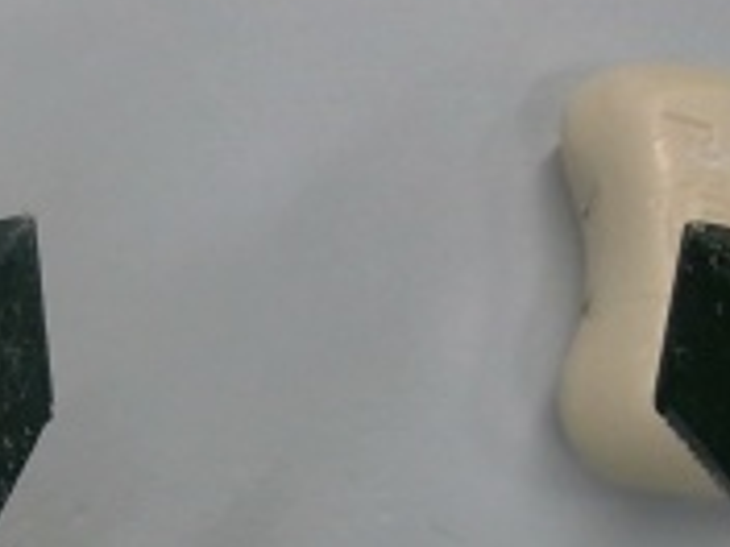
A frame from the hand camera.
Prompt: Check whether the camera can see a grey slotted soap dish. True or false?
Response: false

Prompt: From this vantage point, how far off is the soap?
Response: Around 0.182m.

